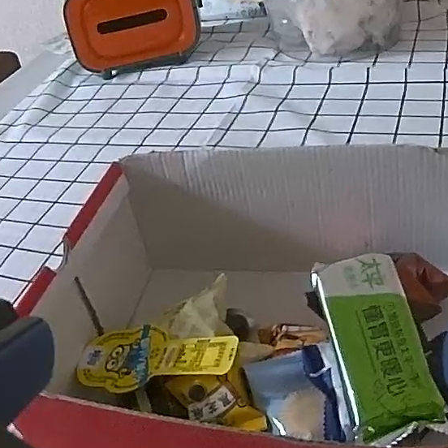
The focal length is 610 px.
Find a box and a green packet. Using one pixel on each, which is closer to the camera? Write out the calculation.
Box: at (167, 221), depth ≈ 46.7 cm
Green packet: at (393, 394), depth ≈ 27.7 cm
Compare the depths: 27.7 < 46.7
Answer: green packet
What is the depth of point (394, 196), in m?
0.41
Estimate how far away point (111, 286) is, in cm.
42.6
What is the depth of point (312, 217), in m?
0.44
